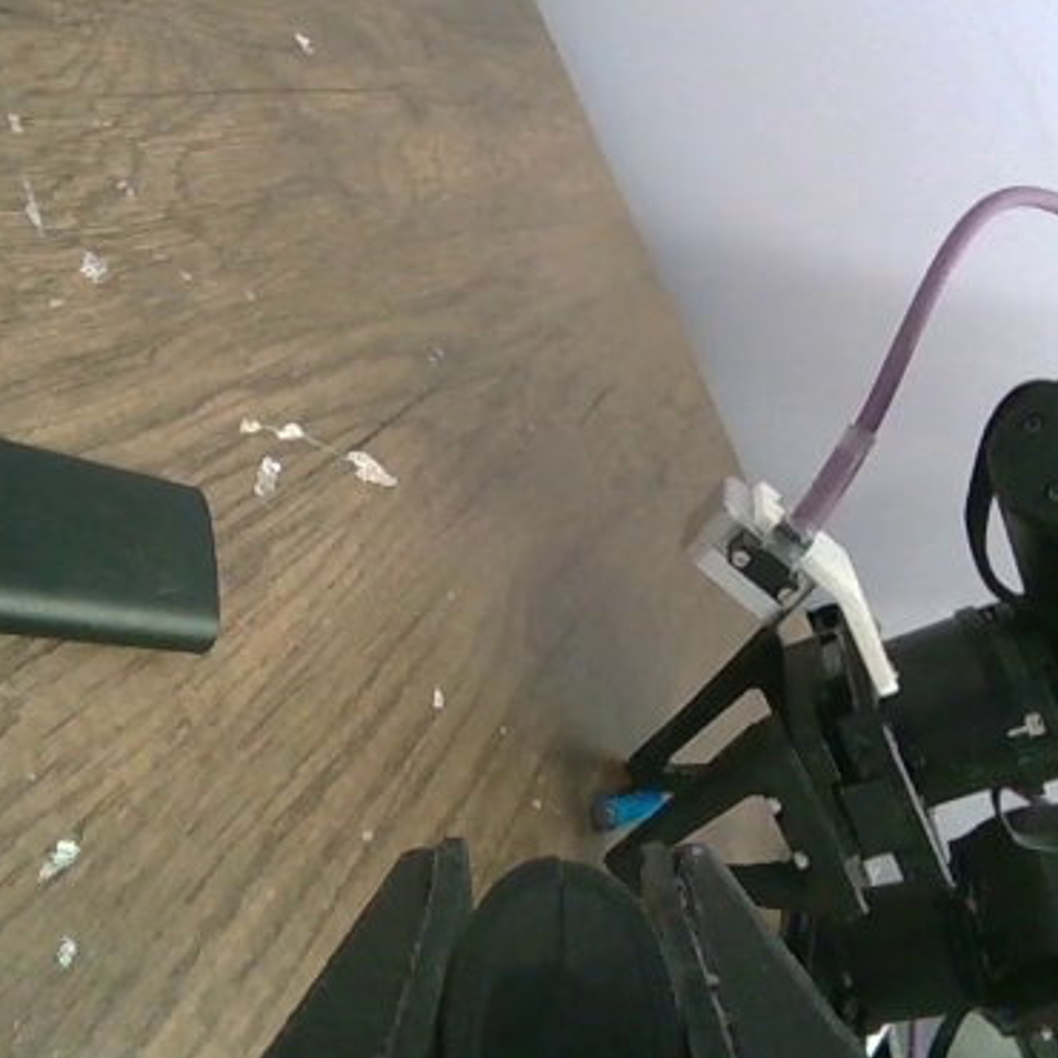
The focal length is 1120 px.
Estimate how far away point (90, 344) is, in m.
0.255
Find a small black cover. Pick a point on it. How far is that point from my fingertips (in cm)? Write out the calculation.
Where the fingertips would meet: pixel (556, 915), depth ≈ 9.5 cm
Small black cover: pixel (64, 547), depth ≈ 21.8 cm
Ahead = object depth - fingertip depth = 21.8 - 9.5 = 12.3 cm
Right of the fingertips ≈ -9.5 cm
Down from the fingertips ≈ -2.7 cm
Straight-line distance = sqrt(ahead^2 + right^2 + down^2) = sqrt(12.3^2 + (-9.5)^2 + (-2.7)^2) = 15.8 cm
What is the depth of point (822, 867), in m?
0.352
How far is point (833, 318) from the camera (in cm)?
74.3
